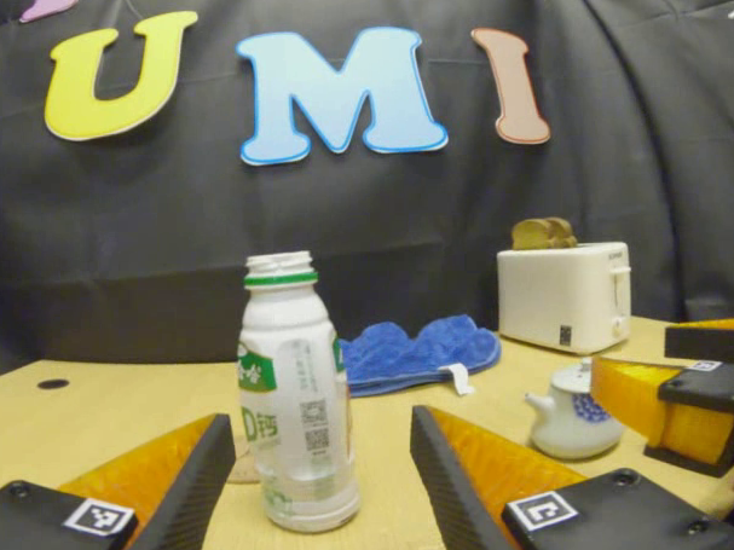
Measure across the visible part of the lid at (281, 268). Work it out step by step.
Actual size: about 3.4 cm
Opposite edges: (248, 272), (311, 266)
Size in the image = sqrt((311 - 248)^2 + (272 - 266)^2) = 63 px
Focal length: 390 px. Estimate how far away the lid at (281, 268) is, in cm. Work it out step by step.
Depth = focal length * actual size / size in the image = 390 * 3.4 / 63 = 21.0 cm
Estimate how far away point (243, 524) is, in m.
0.213
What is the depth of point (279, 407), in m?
0.191
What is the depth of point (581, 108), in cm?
74.2
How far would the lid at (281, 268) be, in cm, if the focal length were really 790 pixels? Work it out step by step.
Depth = focal length * actual size / size in the image = 790 * 3.4 / 63 = 42.6 cm
